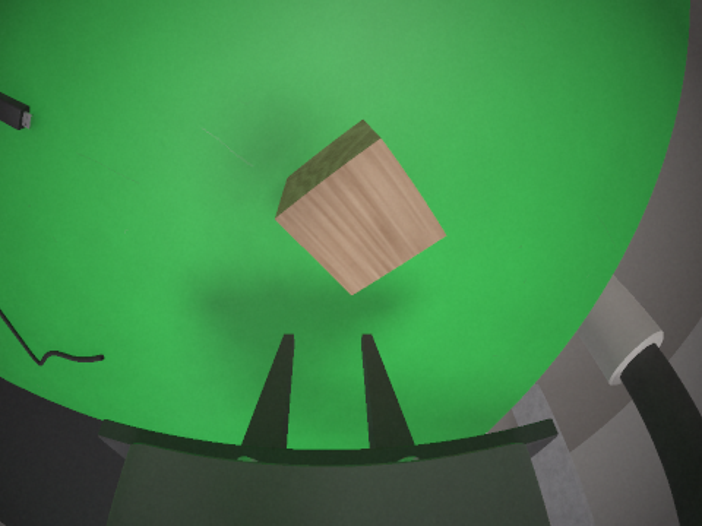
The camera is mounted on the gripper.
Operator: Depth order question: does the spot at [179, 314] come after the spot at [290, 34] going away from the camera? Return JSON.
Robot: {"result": true}
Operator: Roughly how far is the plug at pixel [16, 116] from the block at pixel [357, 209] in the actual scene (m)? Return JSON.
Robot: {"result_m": 0.176}
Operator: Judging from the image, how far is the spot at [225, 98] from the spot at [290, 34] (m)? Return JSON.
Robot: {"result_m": 0.035}
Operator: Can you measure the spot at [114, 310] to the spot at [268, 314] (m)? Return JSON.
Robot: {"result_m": 0.106}
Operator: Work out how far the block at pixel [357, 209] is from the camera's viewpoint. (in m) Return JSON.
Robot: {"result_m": 0.092}
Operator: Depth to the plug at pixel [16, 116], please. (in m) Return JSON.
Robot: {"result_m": 0.074}
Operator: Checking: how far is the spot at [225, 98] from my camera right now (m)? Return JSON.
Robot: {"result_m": 0.102}
